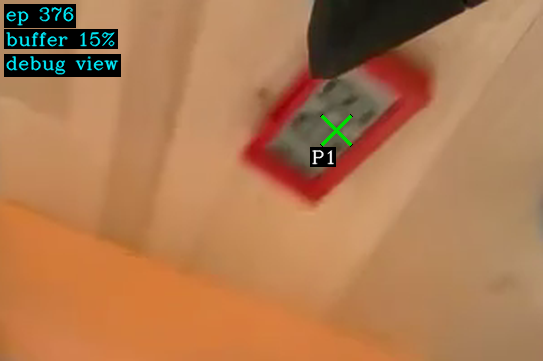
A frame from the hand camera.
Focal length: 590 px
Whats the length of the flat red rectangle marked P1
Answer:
6.2 centimeters
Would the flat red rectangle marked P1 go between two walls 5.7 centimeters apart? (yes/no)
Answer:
yes
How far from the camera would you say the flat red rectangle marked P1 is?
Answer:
20.0 centimeters
